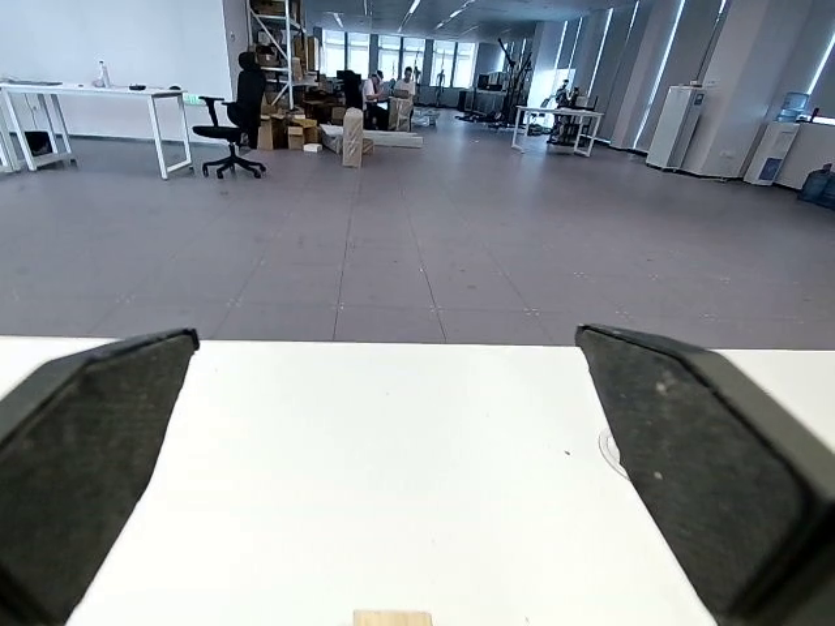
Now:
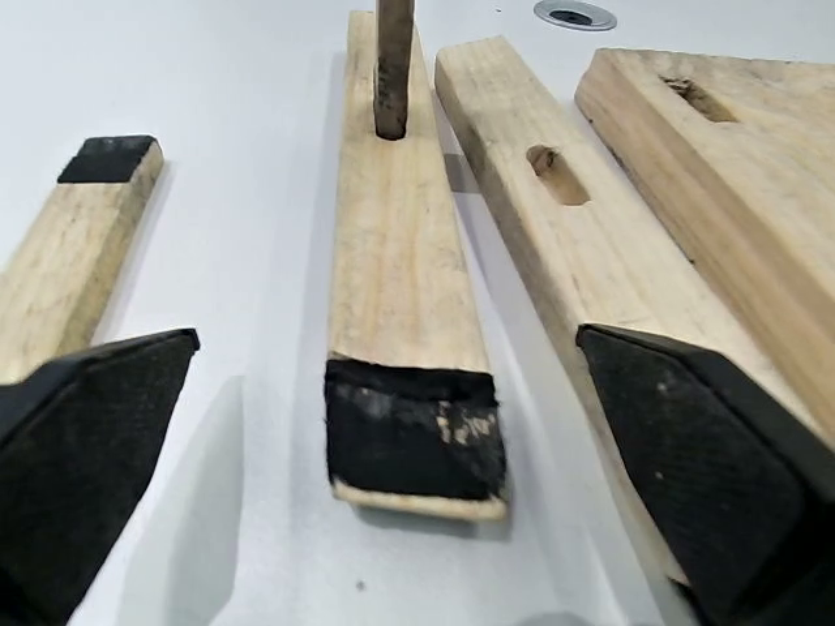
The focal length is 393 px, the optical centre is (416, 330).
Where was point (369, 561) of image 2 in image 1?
out of view
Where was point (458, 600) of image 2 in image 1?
out of view
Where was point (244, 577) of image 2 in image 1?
out of view
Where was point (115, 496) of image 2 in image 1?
on the gripper
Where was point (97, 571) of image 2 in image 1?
on the gripper
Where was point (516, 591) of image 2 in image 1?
out of view
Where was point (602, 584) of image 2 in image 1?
out of view
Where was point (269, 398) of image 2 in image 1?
out of view
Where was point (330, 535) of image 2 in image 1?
out of view
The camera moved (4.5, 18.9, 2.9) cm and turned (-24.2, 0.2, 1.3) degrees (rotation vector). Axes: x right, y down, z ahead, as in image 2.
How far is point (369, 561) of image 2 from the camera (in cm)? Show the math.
Same point in image 1: out of view, so can't triangulate
Estimated depth ≈ 8.9 cm
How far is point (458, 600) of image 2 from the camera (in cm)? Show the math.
Same point in image 1: out of view, so can't triangulate
Estimated depth ≈ 8.4 cm
